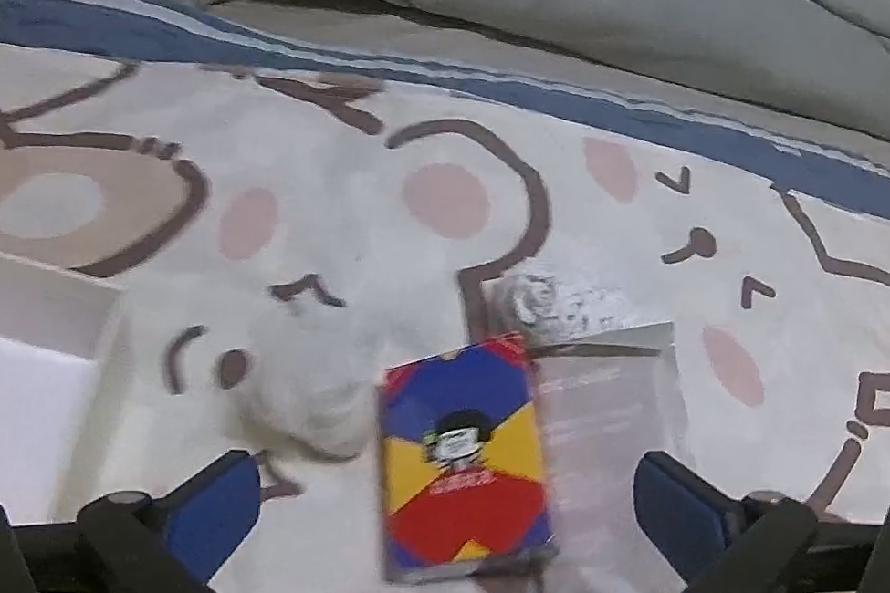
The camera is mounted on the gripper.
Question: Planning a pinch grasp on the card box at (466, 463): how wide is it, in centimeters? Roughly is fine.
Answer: 6

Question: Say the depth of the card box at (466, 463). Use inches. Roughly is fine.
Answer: 10

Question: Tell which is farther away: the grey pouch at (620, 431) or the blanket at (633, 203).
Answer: blanket

